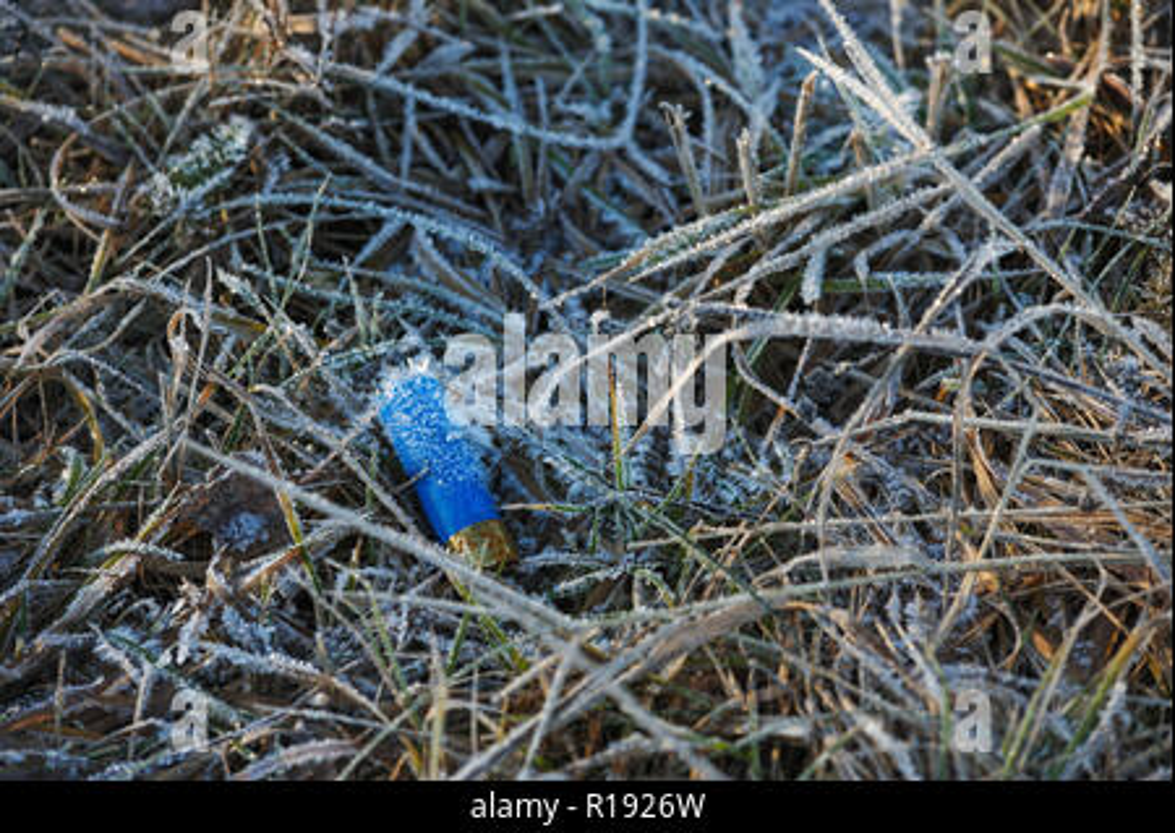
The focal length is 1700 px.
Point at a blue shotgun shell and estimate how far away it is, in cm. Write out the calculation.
Pixel: (445, 468)
Opposite edges: (395, 377), (494, 565)
Size in the image = √((494 - 395)² + (565 - 377)²) = 212 px
Real size ≈ 6.3 cm
Distance from the camera = focal length × real size / size in the image = 1700 × 6.3 / 212 = 50.5 cm
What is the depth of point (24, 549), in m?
0.498
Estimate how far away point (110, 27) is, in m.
0.594
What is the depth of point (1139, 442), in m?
0.460
